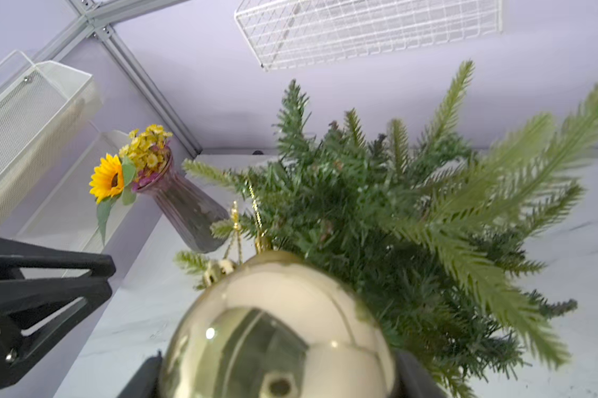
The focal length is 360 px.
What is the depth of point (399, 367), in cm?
8.9
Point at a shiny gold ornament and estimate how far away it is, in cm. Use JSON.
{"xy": [279, 378], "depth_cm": 6.9}
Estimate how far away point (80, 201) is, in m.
0.700
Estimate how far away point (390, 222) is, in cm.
22.5
